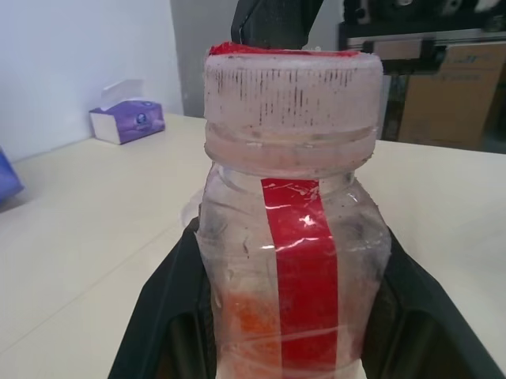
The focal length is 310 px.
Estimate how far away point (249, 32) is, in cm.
8.1
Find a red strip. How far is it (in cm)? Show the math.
Position in the image: (304, 261)
Endpoints: (278, 275), (337, 269)
Apparent size = √((337 - 278)² + (275 - 269)²) = 59 px
True size ≈ 1.1 cm
Distance = focal length · true size / apparent size = 310 · 1.1 / 59 = 5.8 cm
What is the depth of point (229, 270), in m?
0.062
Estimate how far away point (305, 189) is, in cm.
6.2
